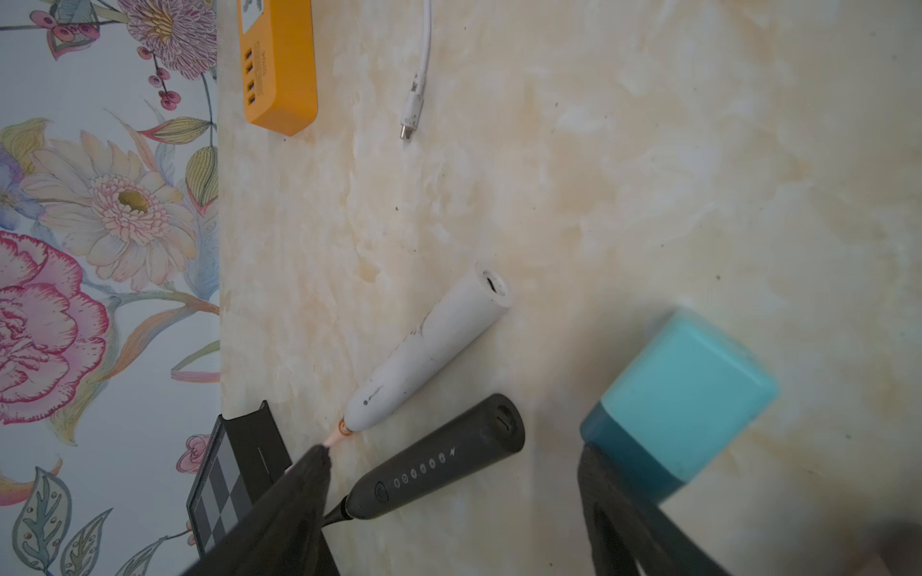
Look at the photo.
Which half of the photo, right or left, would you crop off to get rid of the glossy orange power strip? left
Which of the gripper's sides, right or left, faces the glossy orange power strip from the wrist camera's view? left
